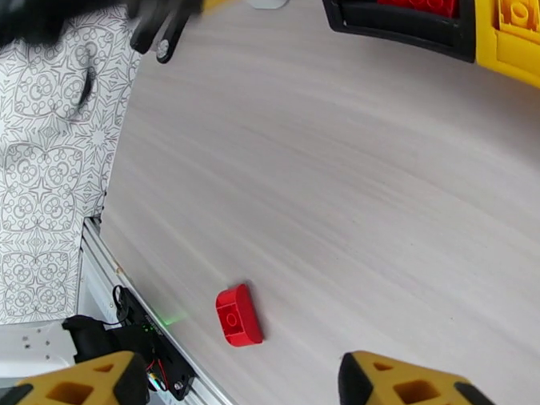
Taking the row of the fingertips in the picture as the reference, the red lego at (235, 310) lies above it.
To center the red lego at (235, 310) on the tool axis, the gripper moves 1.5 centimetres to the left and 15.5 centimetres down.
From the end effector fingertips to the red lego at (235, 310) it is 23.8 centimetres.
